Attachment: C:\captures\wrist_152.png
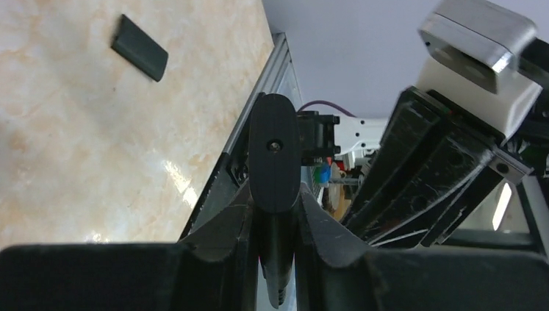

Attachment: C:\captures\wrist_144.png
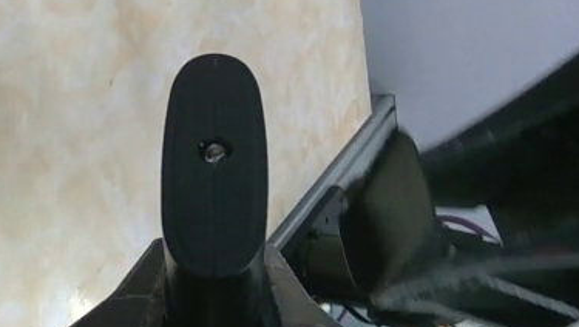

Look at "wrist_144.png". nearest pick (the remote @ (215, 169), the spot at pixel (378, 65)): The remote @ (215, 169).
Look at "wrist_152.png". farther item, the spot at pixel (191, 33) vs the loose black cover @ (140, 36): The spot at pixel (191, 33).
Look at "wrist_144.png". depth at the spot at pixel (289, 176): 58.9 centimeters.
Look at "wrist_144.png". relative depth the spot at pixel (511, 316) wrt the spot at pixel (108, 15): -10.3 centimeters.
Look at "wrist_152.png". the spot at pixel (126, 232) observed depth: 31.3 centimeters.
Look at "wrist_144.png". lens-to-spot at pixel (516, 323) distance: 26.3 centimeters.
